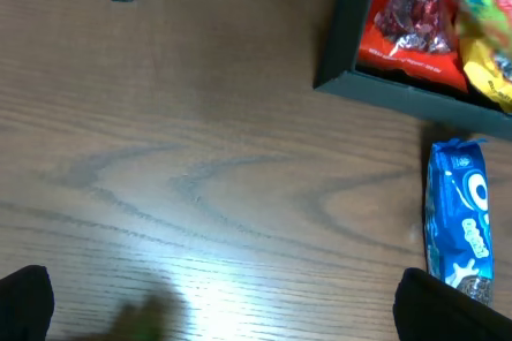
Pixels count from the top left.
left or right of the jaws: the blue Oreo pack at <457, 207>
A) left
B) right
B
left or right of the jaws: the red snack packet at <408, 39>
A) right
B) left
A
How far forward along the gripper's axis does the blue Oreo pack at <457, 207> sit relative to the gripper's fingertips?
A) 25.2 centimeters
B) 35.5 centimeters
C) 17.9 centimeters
C
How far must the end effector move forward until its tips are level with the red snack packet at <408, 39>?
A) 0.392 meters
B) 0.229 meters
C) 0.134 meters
B
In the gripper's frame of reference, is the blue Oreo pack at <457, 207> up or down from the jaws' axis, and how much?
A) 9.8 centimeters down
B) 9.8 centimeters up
A
